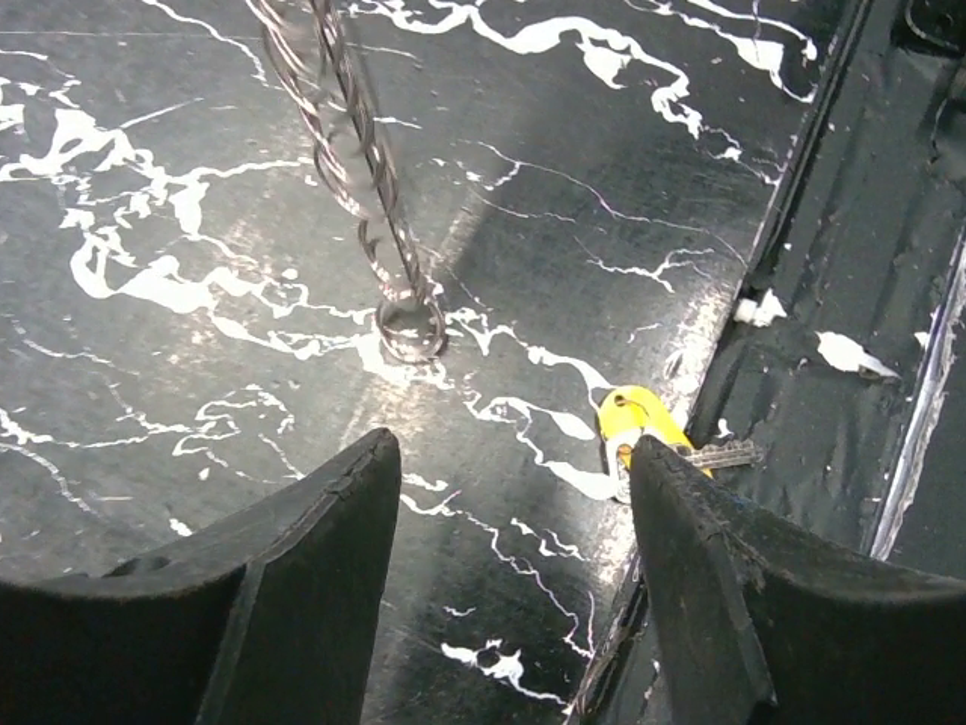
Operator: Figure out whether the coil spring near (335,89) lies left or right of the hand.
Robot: Pretty sure it's left.
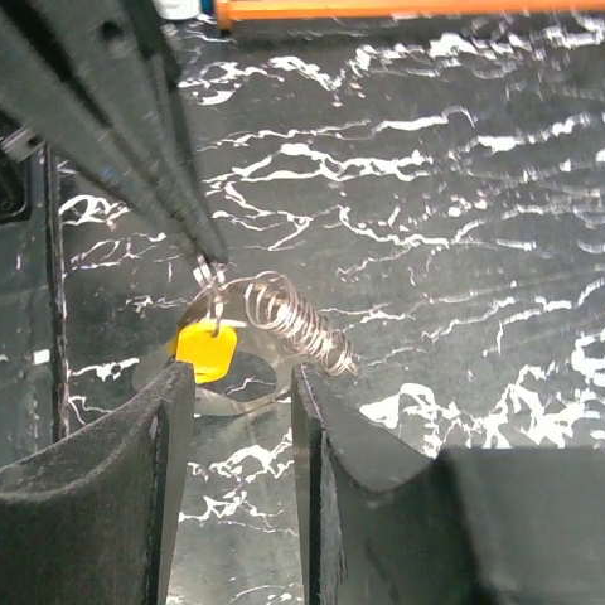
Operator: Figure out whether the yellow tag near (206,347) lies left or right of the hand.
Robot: Pretty sure it's left.
